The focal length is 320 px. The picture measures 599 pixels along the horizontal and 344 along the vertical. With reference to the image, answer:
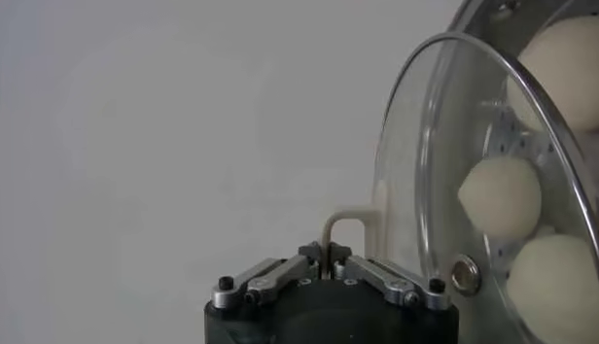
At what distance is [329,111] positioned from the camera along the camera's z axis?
53.5cm

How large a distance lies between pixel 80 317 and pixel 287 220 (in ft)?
1.204

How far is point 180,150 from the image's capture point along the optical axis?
1.737 feet

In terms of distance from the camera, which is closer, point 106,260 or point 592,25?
point 592,25

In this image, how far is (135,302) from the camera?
51.3cm

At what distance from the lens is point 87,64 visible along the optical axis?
1.773 feet

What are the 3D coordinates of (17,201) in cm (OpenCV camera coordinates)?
(-46.5, 4.9, 53.1)

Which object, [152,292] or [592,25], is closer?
[592,25]

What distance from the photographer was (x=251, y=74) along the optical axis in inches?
21.14

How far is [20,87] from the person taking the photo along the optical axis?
53.8cm

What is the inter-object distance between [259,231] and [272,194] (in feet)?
0.208

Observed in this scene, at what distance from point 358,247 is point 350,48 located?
1.097 ft

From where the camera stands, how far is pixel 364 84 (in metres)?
0.540

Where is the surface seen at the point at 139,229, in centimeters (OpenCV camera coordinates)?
(-26.0, 9.4, 52.2)

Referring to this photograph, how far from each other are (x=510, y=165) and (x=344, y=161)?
29.1 cm

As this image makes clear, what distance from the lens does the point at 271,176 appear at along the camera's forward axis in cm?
52.5

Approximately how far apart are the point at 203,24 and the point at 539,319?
0.578 m

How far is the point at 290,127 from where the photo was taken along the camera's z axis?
531 mm

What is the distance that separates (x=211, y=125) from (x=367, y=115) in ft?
0.852

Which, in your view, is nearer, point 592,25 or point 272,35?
point 592,25

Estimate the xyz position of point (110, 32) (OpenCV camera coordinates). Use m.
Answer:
(-0.320, -0.236, 0.543)
